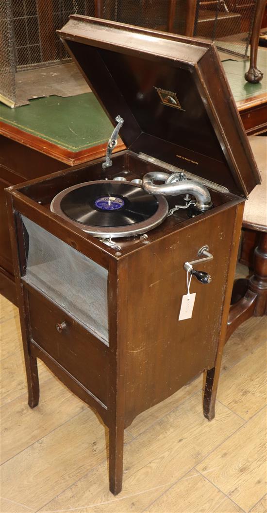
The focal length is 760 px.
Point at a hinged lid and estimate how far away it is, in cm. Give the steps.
Location: (166, 98)
Endpoints: (71, 16), (259, 179)
Size in the image = √((259 − 71)² + (179 − 16)²) = 249 px
Real size ≈ 61.5 cm
Distance = focal length × real size / size in the image = 760 × 61.5 / 249 = 187.7 cm
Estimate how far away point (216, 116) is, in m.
1.707
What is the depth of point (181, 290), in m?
1.906
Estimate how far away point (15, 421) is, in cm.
232.1
